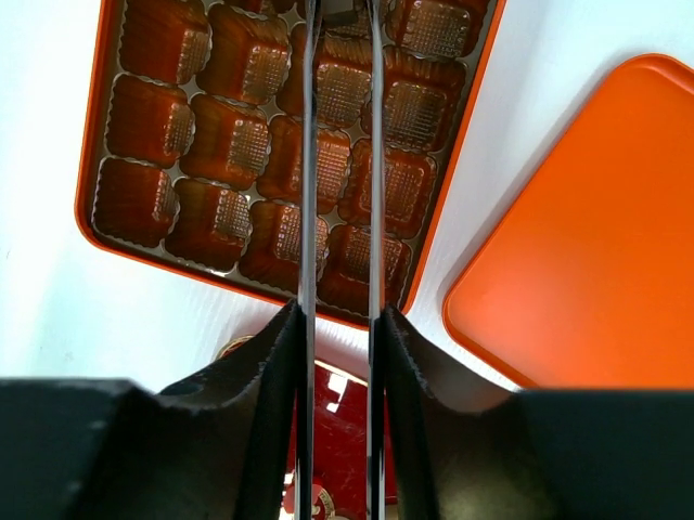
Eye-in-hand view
The orange lid at (586, 238) gets reached by a sideways scan starting at the image centre if the scan goes which way, right or left?
right
A person stands in front of the camera, facing it. Which of their hands, right or left, is farther from the orange box at (141, 119)?
left
